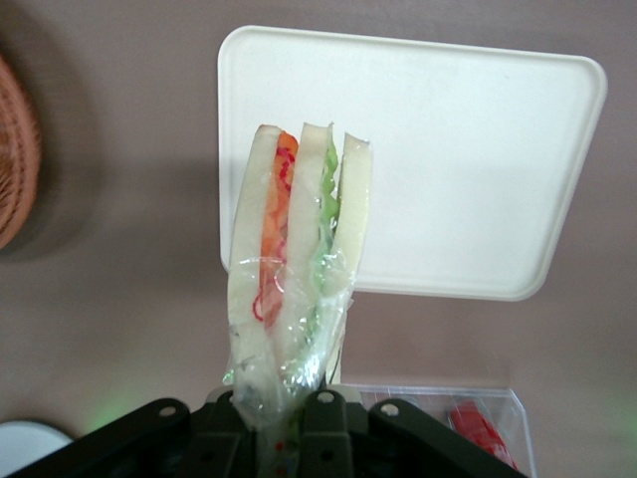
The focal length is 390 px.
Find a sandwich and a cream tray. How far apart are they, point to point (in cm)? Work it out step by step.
Sandwich: pixel (293, 289), depth ≈ 13.1 cm
Cream tray: pixel (458, 159), depth ≈ 40.9 cm
Difference across the image ≈ 18.7 cm
Depth difference = 40.9 − 13.1 = 27.8 cm
Straight-line distance = √(difference across the image² + depth difference²) = √(18.7² + 27.8²) = 33.5 cm
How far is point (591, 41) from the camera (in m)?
0.368
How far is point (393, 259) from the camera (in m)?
0.453
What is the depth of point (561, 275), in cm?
46.2
